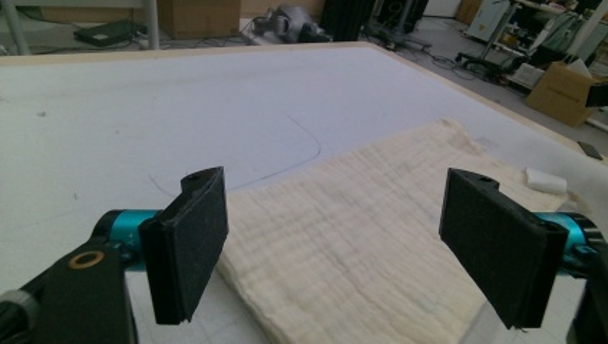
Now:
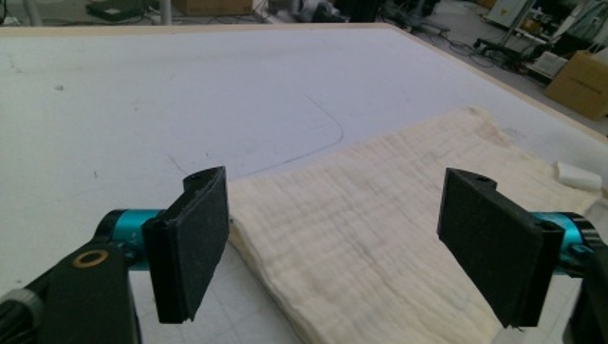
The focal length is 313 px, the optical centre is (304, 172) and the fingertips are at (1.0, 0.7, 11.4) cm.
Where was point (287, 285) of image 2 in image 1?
[261, 296]
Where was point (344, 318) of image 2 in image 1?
[316, 325]
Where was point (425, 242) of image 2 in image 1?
[397, 250]
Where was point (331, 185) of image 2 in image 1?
[306, 198]
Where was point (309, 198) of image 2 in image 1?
[283, 211]
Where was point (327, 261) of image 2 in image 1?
[301, 271]
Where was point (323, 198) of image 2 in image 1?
[297, 211]
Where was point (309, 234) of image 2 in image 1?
[283, 245]
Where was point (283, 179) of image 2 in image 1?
[258, 194]
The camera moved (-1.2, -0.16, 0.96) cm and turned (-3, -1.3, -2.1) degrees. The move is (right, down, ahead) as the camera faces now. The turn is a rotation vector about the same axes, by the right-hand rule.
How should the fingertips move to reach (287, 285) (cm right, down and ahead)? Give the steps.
Match in image 1: (261, 296)
Lens distortion: small
With the camera's turn undone = (261, 296) rotated by (3, 1.3, 2.1) degrees = (265, 276)
Shift in x = 265 - 287 = -22 px
Pixels from centre = 265 - 304 = -39 px
Depth = (focal length * move right - pixels from centre * move ahead) / shift = (313 * (-1.2) - (-39) * 0.96) / (-22) = (-375.6 - (-37.44)) / (-22) = -338.16 / (-22) = 15.4 cm
Right of the camera = (x - centre x) * depth / focal length = (287 - 304) * 15.4 / 313 = -0.8 cm
Down from the camera = (y - centre y) * depth / focal length = (285 - 172) * 15.4 / 313 = 5.6 cm
From the fingertips = (right, down, depth) - fingertips = (-0.8, 5.6, 15.4) - (1.0, 0.7, 11.4) = (-1.8, 4.9, 4.0) cm
Between the fingers? no
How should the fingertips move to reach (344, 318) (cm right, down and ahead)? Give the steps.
Match in image 1: (316, 325)
Lens distortion: small
With the camera's turn undone = (316, 325) rotated by (3, 1.3, 2.1) degrees = (318, 306)
Shift in x = 318 - 344 = -26 px
Pixels from centre = 318 - 304 = 14 px
Depth = (focal length * move right - pixels from centre * move ahead) / shift = (313 * (-1.2) - 14 * 0.96) / (-26) = (-375.6 - 13.44) / (-26) = -389.04 / (-26) = 15.0 cm
Right of the camera = (x - centre x) * depth / focal length = (344 - 304) * 15.0 / 313 = 1.9 cm
Down from the camera = (y - centre y) * depth / focal length = (318 - 172) * 15.0 / 313 = 7.0 cm
From the fingertips = (right, down, depth) - fingertips = (1.9, 7.0, 15.0) - (1.0, 0.7, 11.4) = (0.9, 6.3, 3.6) cm
Between the fingers? no
